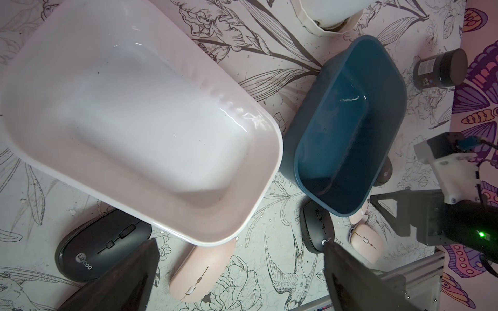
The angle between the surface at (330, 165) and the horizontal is 2 degrees.
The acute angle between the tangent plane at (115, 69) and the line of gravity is 87 degrees.
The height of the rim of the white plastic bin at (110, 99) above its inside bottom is 6.2 cm.
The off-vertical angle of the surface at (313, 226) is 85 degrees.
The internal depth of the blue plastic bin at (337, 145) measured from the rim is 6.1 cm.
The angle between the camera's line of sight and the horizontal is 66 degrees.
